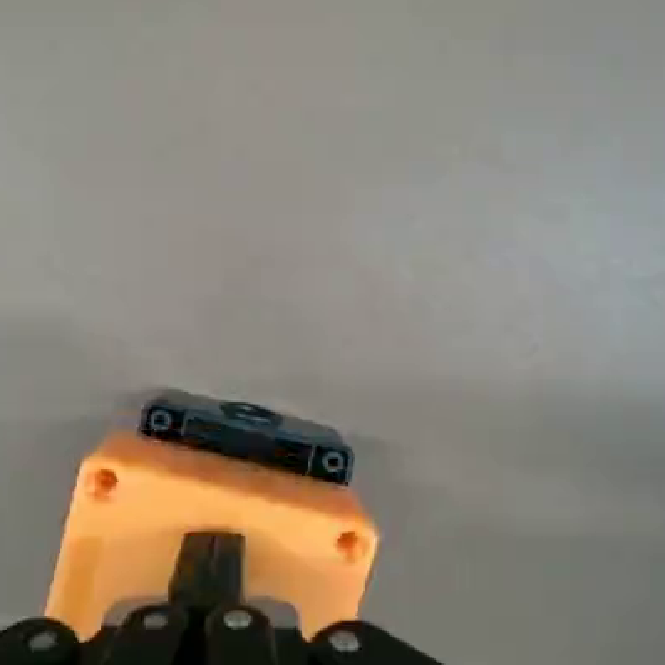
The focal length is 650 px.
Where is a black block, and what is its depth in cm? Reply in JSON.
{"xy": [248, 436], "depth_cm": 20.6}
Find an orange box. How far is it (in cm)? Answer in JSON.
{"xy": [198, 493], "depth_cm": 16.4}
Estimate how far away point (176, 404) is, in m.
0.212
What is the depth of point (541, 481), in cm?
24.2
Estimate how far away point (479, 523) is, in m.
0.243
